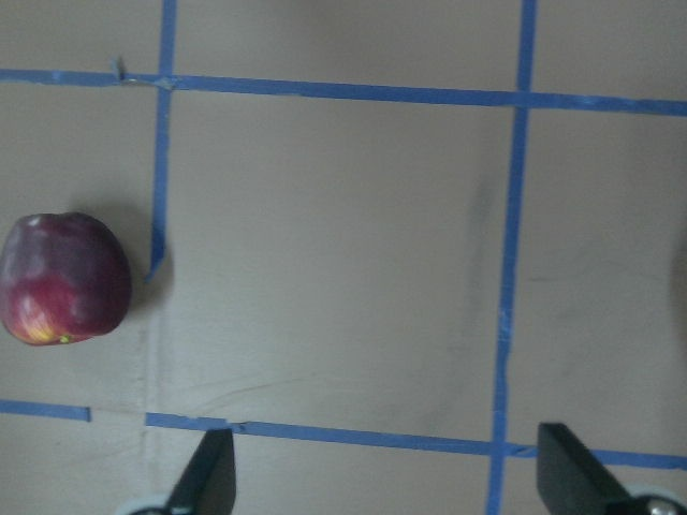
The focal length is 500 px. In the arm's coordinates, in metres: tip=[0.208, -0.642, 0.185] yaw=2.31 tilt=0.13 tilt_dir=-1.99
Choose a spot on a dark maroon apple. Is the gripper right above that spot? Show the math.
Dark maroon apple: pixel (66, 274)
Where the gripper would land: (378, 342)
Gap right in the picture ≈ -0.184 m
Gap up in the picture ≈ 0.053 m
Picture right, in the arm's axes = (cos(yaw), sin(yaw)) = (cos(2.31), sin(2.31)) = (-0.674, 0.739)
Picture up, in the arm's axes = (-sin(yaw), cos(yaw)) = (-0.739, -0.674)
Move = gap right × picture right + gap up × picture up = -0.184 × (-0.674, 0.739) + 0.053 × (-0.739, -0.674) = (0.085, -0.172) m
Target = tip + move = (0.208, -0.642) + (0.085, -0.172) = (0.293, -0.814) m
Length of the move = √(0.085² + (-0.172)²) = 0.192 m
Lined up (within 0.02 m)? 0.192 ≥ 0.02, so no
